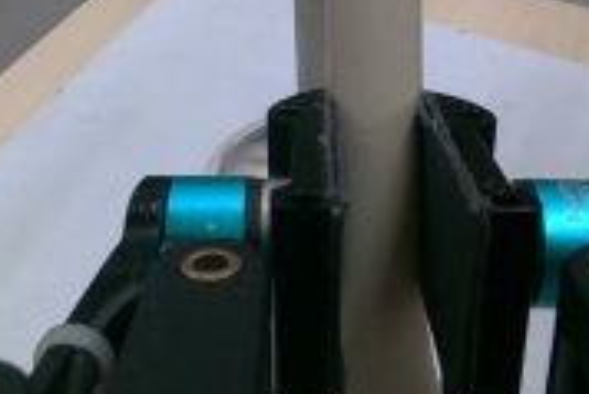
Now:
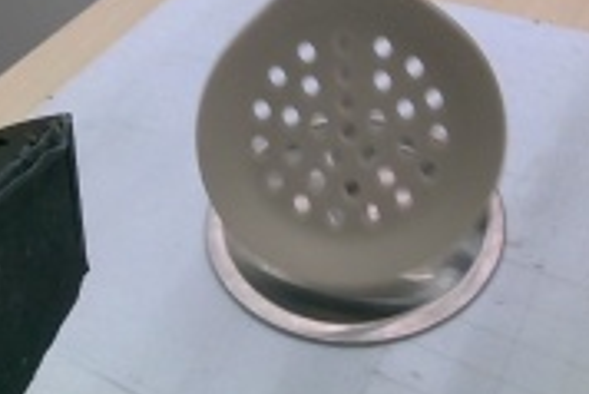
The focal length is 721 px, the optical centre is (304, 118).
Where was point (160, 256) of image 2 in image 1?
hidden
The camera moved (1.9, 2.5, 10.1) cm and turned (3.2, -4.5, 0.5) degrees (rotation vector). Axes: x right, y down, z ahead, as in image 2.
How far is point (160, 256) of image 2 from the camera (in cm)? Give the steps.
Match in image 1: hidden, so can't triangulate
Depth by eye ≈ 35.4 cm
